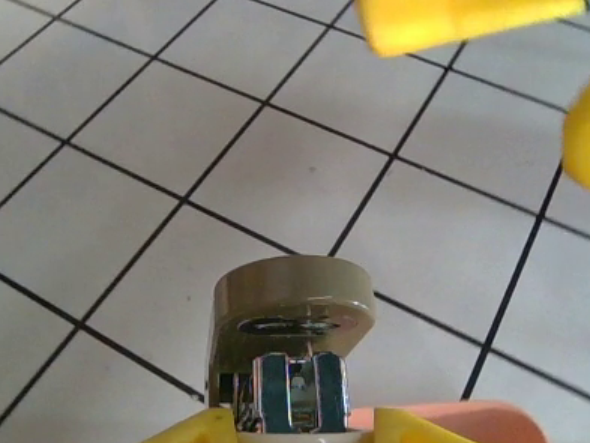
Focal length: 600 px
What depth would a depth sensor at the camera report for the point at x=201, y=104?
approximately 16.8 inches
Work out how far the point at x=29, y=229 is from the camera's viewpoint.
approximately 14.3 inches
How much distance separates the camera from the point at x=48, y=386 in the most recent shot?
approximately 12.1 inches
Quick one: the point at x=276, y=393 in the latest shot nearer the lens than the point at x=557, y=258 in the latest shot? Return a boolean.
true
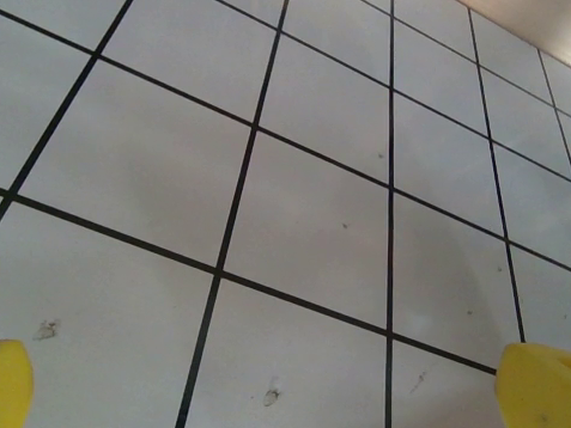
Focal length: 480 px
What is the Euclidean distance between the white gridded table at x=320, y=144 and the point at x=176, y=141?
approximately 3.8 inches
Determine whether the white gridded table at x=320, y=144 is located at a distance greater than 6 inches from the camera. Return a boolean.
true
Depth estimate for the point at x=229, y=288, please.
approximately 9.0 inches
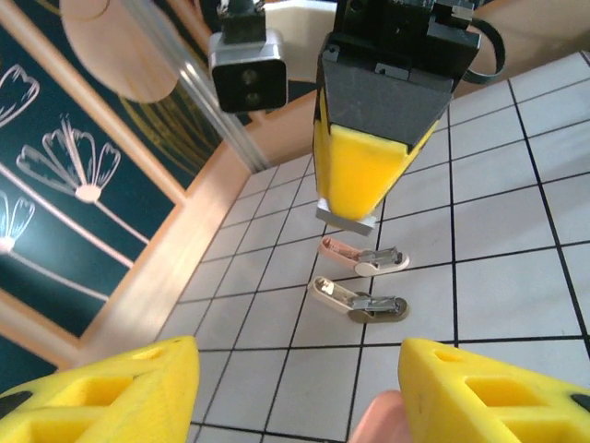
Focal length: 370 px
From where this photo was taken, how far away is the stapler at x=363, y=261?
approximately 18.2 inches
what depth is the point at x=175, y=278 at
approximately 27.8 inches
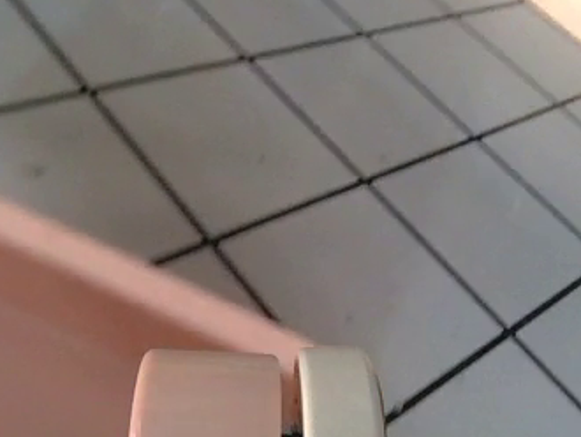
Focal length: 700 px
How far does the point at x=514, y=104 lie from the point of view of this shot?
approximately 18.3 inches
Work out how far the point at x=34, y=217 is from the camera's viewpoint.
approximately 8.3 inches
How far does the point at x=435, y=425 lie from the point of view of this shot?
approximately 10.6 inches
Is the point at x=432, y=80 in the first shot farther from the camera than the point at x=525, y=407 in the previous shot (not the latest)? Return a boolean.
true
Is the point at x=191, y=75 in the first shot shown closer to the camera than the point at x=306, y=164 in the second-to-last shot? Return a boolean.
true
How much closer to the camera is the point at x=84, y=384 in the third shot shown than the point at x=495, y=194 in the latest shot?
12.6 inches
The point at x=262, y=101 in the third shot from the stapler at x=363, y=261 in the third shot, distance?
approximately 11.6 inches
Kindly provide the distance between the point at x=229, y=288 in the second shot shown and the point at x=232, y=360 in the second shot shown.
approximately 1.3 inches
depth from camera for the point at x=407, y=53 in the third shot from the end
approximately 16.1 inches
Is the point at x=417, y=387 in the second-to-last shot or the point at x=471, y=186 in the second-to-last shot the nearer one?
the point at x=417, y=387 in the second-to-last shot
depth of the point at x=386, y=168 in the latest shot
approximately 14.6 inches
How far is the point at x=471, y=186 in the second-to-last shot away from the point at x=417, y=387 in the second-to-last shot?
approximately 18.2 inches
